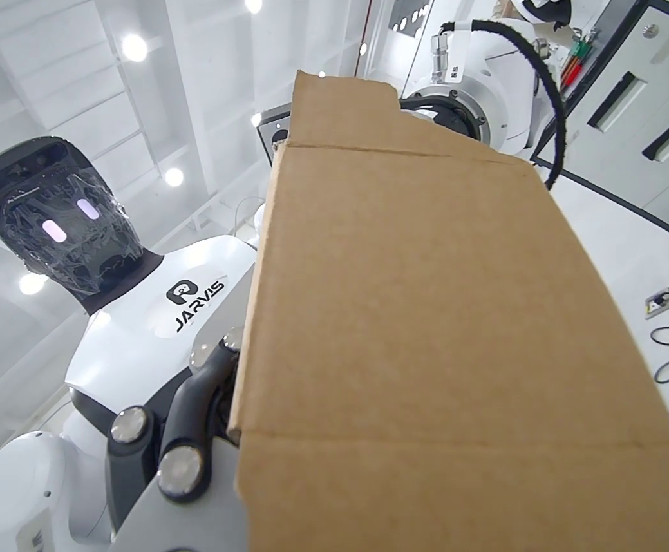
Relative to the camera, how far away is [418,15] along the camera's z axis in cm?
565.4

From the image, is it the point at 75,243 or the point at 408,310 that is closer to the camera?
the point at 408,310

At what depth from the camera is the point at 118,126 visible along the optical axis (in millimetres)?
3650

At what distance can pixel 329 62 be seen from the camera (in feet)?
18.907

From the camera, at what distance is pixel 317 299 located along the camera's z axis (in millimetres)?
64

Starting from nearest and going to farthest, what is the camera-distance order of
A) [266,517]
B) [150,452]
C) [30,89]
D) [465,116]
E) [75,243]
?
[266,517]
[150,452]
[465,116]
[75,243]
[30,89]

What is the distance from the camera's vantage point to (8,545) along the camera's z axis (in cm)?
23.4

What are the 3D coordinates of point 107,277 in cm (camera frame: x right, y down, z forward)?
(-32.3, 0.3, 40.5)

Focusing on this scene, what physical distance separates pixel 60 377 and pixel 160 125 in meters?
3.911

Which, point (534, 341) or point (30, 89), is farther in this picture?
point (30, 89)

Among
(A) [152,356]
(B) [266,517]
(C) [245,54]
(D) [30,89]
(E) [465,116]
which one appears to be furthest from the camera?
(C) [245,54]

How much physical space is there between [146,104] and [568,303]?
5063 millimetres

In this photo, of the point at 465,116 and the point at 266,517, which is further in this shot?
the point at 465,116

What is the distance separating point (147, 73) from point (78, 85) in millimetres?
849

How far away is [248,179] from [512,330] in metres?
5.850

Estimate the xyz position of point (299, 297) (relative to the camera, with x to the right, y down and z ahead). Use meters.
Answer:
(-0.008, 0.005, 0.063)

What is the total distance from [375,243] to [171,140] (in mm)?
5151

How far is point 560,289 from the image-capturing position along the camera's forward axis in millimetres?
72

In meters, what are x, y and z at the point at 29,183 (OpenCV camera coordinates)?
(-0.385, -0.115, 0.337)

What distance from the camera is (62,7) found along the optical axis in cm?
265.8

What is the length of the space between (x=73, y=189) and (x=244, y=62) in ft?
16.751

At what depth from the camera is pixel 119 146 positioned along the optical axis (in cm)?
372.8

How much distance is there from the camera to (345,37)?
570.4cm
